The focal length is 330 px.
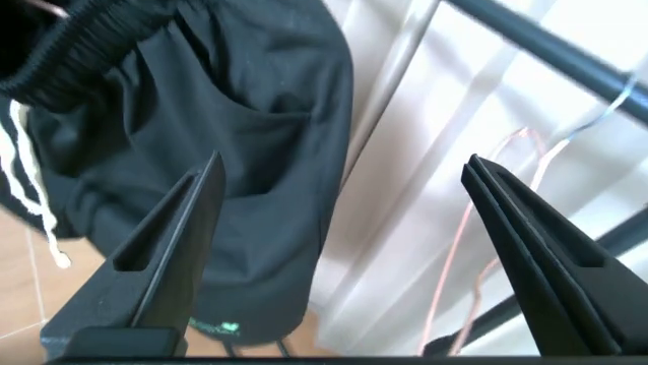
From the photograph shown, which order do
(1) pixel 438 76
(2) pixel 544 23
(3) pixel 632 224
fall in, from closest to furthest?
(3) pixel 632 224
(2) pixel 544 23
(1) pixel 438 76

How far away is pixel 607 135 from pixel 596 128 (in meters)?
0.019

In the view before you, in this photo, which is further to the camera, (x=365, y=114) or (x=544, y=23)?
(x=365, y=114)

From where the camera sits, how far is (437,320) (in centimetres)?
81.1

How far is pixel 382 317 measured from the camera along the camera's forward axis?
108.1cm

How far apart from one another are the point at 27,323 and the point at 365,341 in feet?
3.623

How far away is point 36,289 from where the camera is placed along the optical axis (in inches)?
42.26

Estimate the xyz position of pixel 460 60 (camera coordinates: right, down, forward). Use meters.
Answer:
(0.265, -0.236, 0.627)

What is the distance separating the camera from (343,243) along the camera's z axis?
1.097 metres

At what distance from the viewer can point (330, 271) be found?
47.50 inches

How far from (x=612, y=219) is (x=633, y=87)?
0.888 feet

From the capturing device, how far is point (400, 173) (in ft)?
2.825

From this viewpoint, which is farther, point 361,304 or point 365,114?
point 361,304

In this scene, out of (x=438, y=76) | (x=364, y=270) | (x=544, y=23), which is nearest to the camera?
(x=544, y=23)

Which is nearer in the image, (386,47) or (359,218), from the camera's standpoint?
(386,47)

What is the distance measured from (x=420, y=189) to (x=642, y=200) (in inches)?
14.86

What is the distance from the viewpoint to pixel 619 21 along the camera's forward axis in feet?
1.408

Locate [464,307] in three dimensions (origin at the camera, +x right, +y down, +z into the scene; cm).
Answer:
(32.5, 28.8, 74.4)

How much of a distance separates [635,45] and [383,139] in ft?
1.572

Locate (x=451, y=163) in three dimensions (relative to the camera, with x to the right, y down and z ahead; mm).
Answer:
(266, -40, 677)

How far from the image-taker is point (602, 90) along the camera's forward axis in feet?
1.065

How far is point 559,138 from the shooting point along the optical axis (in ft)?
1.784

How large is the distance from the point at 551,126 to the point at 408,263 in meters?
0.510
